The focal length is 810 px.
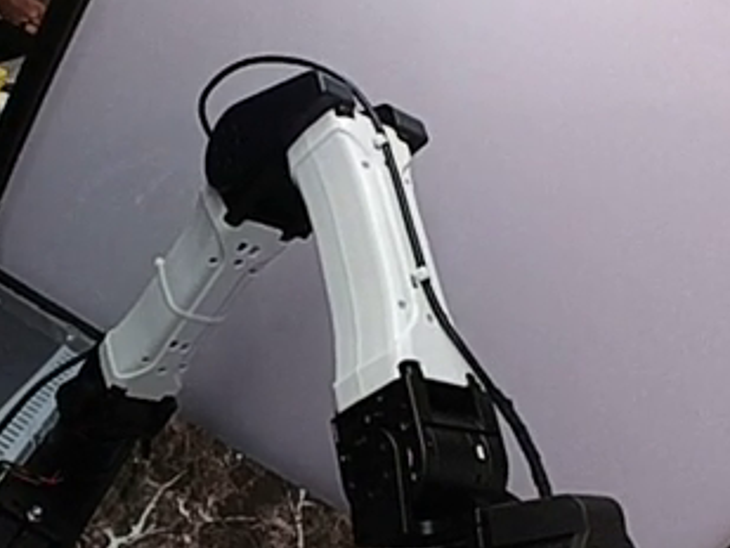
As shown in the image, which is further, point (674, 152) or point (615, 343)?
point (615, 343)

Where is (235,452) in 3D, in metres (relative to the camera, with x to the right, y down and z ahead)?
(-0.145, 0.200, 0.887)

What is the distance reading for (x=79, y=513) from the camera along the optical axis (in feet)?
2.188

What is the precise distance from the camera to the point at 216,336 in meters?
0.887

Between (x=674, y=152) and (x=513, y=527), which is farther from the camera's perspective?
(x=674, y=152)

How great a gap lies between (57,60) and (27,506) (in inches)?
17.82

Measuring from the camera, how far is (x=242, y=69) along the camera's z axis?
0.777 meters

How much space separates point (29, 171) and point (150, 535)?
1.378ft

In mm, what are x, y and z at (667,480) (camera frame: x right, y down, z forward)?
(376, 242, 926)

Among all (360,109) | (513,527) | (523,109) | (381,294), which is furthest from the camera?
(523,109)

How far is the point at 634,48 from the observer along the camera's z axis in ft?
2.435

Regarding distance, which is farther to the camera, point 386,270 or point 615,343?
point 615,343

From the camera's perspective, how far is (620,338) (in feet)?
2.824

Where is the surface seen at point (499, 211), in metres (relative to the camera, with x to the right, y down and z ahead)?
(0.137, -0.064, 0.819)

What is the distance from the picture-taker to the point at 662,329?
85.3cm

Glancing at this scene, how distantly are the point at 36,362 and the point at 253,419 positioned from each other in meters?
0.261

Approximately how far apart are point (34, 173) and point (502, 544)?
0.700 meters

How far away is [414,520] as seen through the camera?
1.178 ft

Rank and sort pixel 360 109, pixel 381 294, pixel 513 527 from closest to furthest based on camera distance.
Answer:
pixel 513 527, pixel 381 294, pixel 360 109

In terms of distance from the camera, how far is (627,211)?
807 mm

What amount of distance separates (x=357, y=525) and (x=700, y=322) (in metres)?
0.606

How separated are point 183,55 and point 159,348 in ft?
1.080

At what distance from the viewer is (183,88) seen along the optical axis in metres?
0.793
